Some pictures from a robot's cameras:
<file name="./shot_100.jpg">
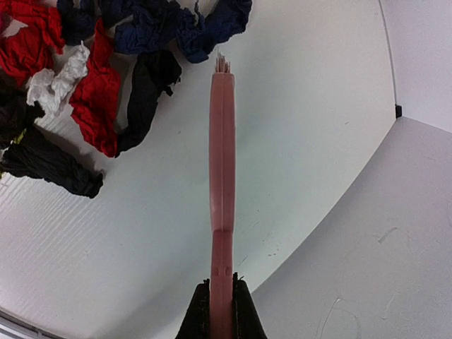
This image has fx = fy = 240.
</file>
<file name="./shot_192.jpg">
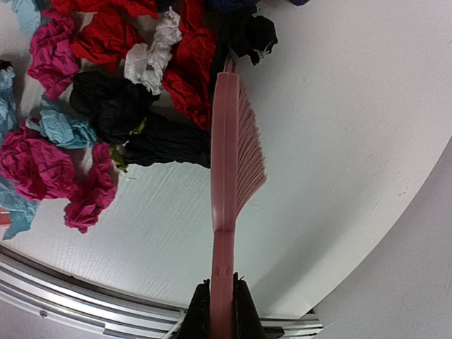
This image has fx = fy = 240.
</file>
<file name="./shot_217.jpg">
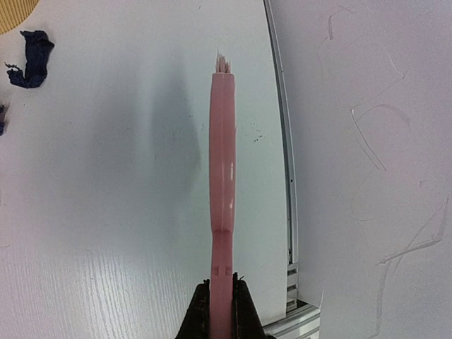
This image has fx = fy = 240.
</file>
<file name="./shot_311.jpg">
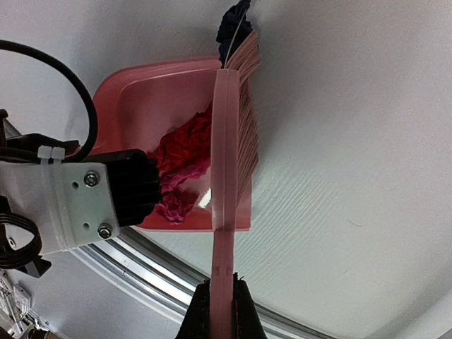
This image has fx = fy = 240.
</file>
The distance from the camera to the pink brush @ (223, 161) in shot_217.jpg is 8.7 cm.
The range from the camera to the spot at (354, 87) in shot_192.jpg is 19.5 cm.
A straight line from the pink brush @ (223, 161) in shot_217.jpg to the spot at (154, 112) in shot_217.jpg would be 22.4 cm long.
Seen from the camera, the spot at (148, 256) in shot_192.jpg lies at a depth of 22.4 cm.
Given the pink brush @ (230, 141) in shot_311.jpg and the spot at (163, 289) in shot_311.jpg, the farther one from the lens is the spot at (163, 289) in shot_311.jpg.
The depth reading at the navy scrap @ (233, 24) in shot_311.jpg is 14.7 cm.
